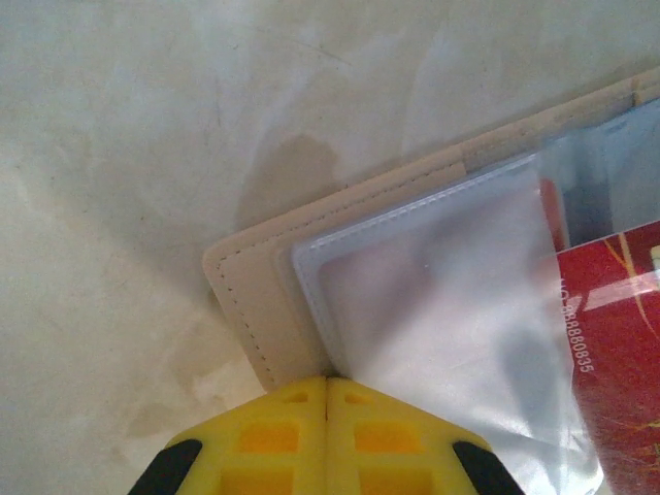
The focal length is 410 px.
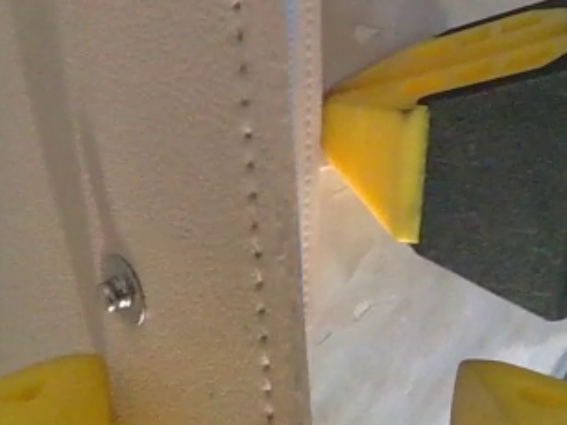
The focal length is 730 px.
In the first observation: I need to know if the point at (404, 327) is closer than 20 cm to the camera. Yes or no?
yes
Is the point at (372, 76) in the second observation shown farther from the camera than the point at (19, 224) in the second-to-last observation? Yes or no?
yes
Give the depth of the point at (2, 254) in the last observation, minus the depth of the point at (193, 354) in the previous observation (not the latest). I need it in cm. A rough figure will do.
4 cm
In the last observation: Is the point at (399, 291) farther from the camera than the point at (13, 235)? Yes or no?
yes
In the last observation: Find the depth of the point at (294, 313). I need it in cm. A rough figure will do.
8 cm
